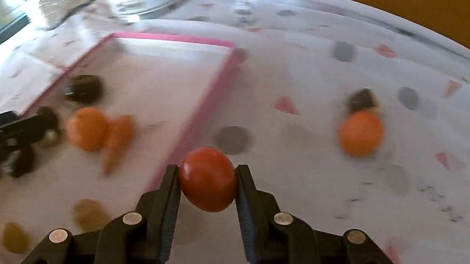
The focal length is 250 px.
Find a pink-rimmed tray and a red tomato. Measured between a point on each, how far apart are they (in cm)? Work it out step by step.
Pink-rimmed tray: at (166, 80), depth ≈ 27.0 cm
Red tomato: at (206, 174), depth ≈ 10.1 cm
Gap in the image plane ≈ 7.1 cm
Depth gap = 27.0 − 10.1 = 16.9 cm
Distance = √(gap in the image plane² + depth gap²) = √(7.1² + 16.9²) = 18.3 cm
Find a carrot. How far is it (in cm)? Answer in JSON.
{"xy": [122, 132], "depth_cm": 20.1}
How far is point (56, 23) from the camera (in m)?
0.509
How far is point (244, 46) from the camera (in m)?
0.292
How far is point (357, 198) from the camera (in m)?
0.154
